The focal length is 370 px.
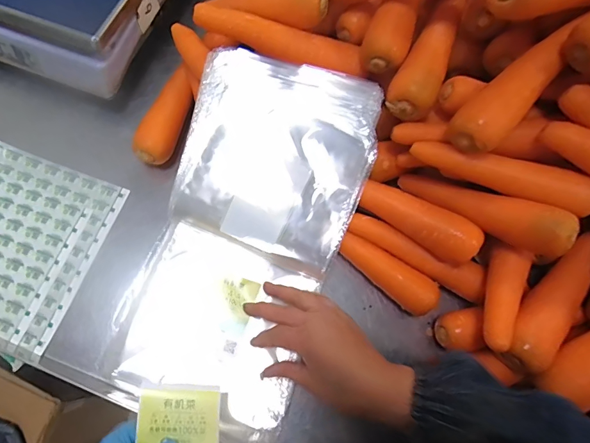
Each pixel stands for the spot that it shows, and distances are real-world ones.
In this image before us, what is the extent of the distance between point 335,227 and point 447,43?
0.227m

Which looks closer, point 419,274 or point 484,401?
point 484,401

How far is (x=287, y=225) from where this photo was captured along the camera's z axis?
394 mm

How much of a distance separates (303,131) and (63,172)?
1.018 ft

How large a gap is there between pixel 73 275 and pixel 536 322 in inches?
18.89

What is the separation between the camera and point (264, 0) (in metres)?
0.410

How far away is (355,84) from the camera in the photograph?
39.1 cm

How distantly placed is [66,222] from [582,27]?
0.543 metres

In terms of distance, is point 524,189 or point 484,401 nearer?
point 484,401

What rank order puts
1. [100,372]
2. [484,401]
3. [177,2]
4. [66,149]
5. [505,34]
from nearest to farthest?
[484,401] → [100,372] → [505,34] → [66,149] → [177,2]

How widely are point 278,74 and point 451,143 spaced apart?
0.188 m

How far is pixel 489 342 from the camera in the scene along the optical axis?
362 millimetres

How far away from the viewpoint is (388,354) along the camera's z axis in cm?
41.9

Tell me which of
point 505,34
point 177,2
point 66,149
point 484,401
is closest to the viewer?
point 484,401

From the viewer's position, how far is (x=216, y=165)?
397 millimetres

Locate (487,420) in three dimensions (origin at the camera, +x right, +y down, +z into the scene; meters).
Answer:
(0.141, 0.148, 0.295)

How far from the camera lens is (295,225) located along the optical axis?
0.392 m

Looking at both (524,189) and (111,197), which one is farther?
(111,197)

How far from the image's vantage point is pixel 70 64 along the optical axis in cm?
42.2

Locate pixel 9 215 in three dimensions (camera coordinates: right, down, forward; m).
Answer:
(-0.348, -0.008, 0.414)

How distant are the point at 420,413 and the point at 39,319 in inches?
15.46

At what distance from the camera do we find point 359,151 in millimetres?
398

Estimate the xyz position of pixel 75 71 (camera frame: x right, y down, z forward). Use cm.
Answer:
(-26.8, -18.3, 42.6)
